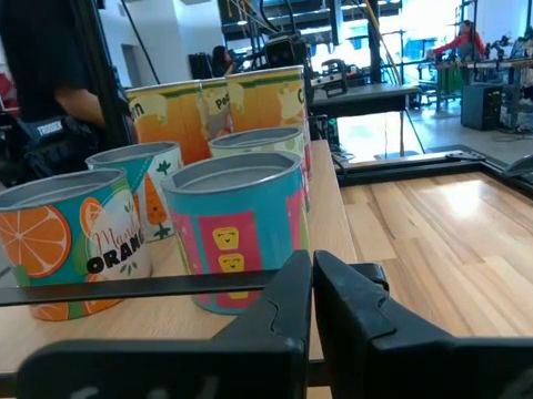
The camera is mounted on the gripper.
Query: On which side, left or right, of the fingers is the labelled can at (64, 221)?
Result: left
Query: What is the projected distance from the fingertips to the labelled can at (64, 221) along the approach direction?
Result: 2.1 inches
